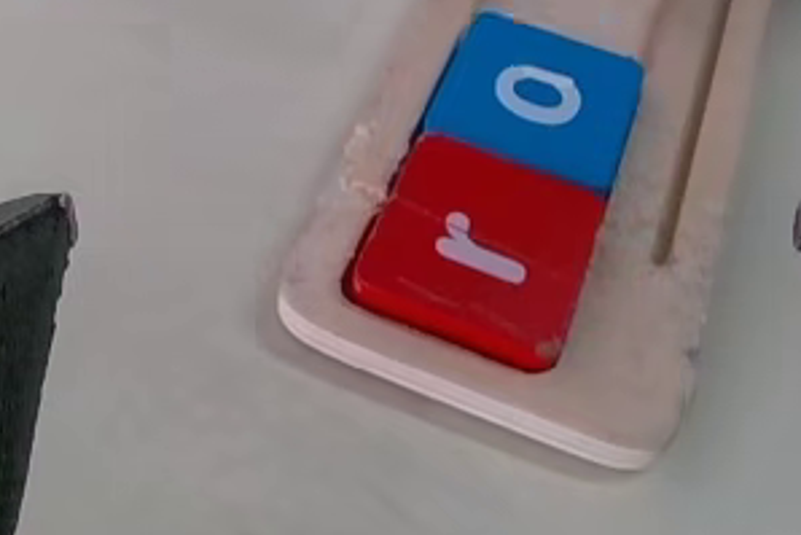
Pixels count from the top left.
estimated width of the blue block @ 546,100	3.2 centimeters
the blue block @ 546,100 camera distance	17.5 centimeters
